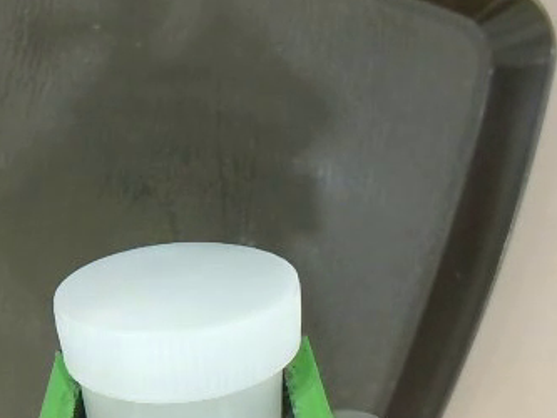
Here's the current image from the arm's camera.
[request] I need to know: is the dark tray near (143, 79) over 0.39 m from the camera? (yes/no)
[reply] no
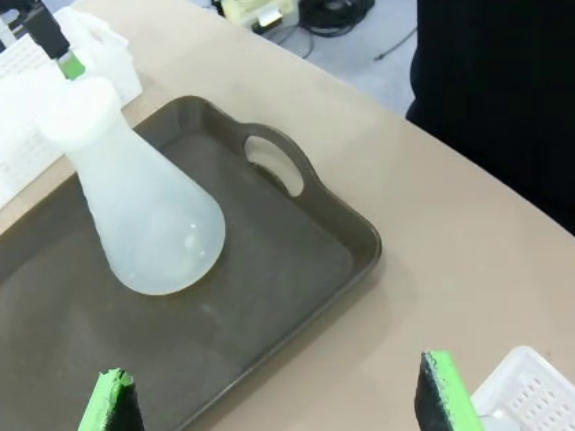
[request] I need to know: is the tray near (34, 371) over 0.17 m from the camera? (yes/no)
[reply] yes
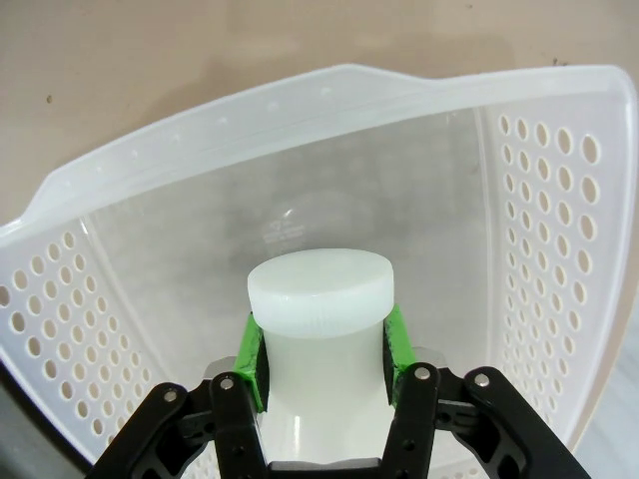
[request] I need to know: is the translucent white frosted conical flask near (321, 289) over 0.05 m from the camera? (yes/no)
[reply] yes
